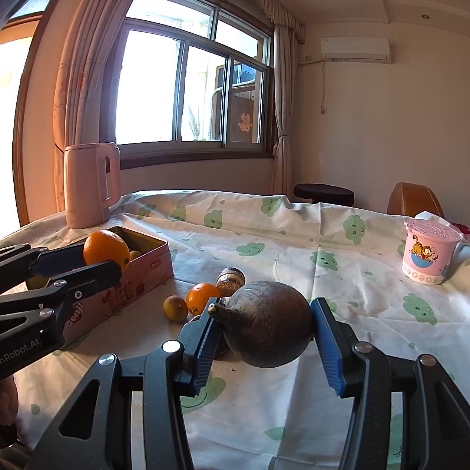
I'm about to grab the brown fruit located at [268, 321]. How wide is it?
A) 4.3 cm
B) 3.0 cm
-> A
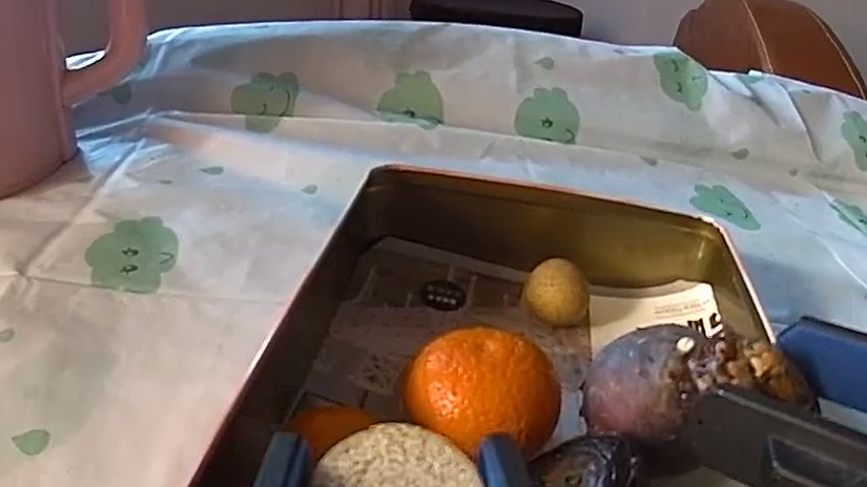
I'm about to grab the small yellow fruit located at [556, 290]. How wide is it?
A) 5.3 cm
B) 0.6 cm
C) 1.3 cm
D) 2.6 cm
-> D
